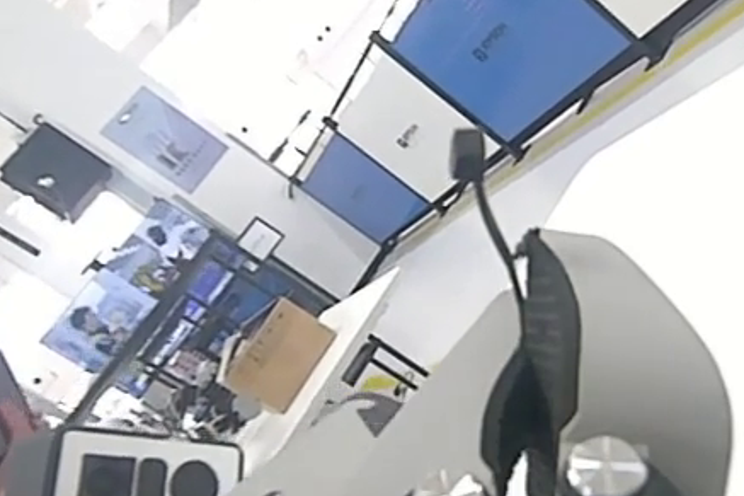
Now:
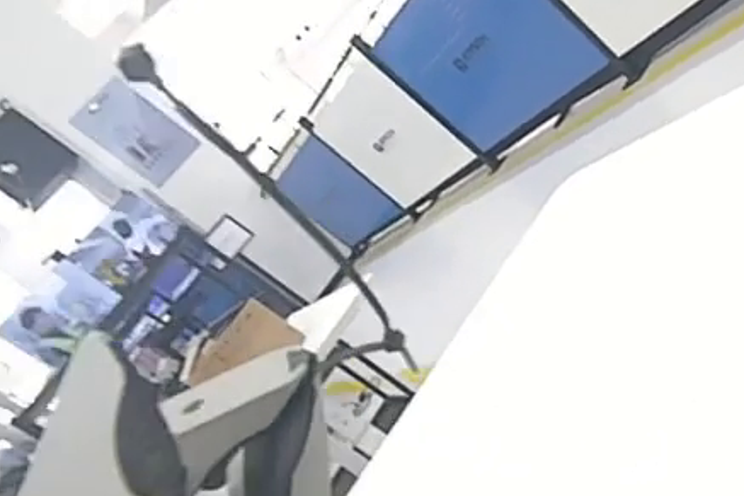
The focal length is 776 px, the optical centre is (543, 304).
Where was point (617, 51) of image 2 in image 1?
[637, 32]
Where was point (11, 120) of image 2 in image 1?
[45, 134]
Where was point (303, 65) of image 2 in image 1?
[325, 65]
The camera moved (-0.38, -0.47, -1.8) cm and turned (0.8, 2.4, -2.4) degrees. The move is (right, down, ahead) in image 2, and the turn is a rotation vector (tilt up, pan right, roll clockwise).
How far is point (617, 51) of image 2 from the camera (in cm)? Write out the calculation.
Same point in image 1: (637, 32)
Lens distortion: small
Without the rotation = (637, 32) rotated by (-0.8, -2.4, 2.4) degrees = (615, 49)
Shift in x = 615 - 617 = -2 px, too small to triangulate
Depth ≈ 321.7 cm
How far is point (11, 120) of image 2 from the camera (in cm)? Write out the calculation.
Same point in image 1: (45, 134)
Lens distortion: too large to triangulate
Depth ≈ 407.0 cm
